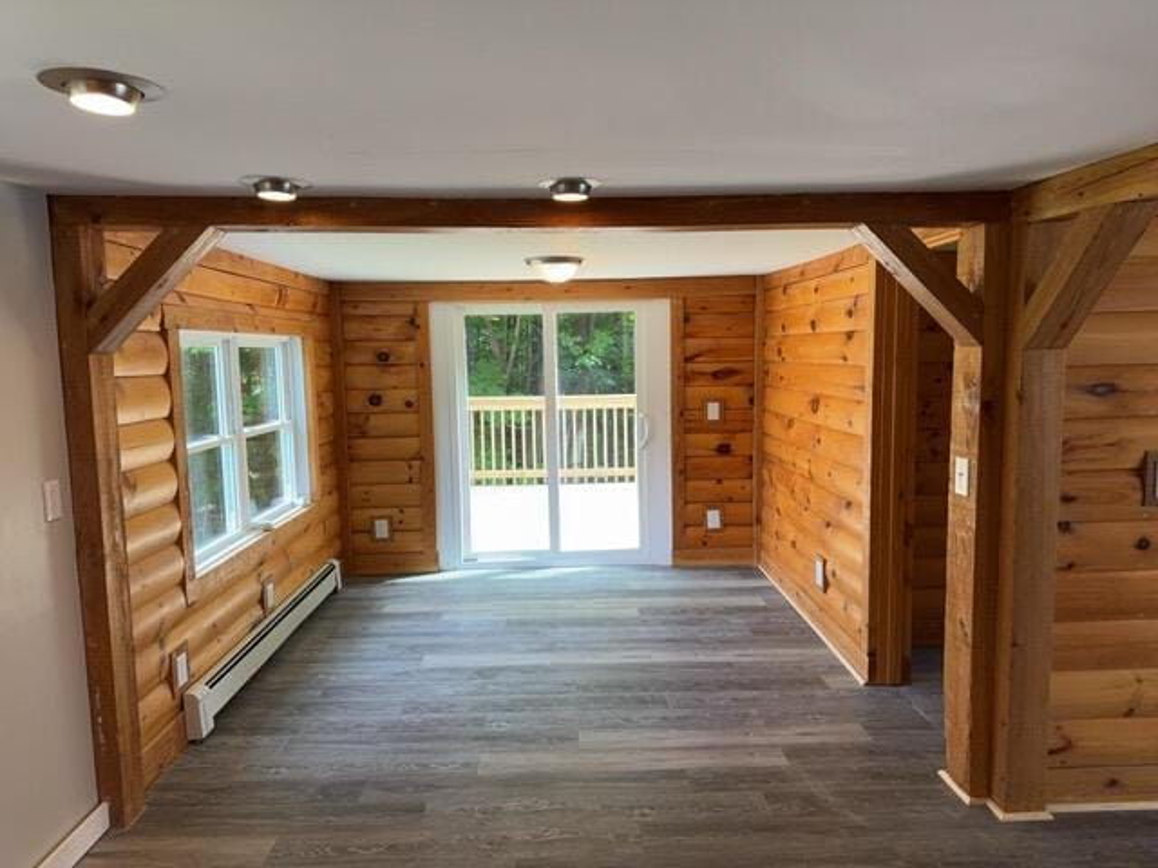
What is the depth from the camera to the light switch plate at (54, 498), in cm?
212.3
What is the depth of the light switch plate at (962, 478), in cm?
236.9
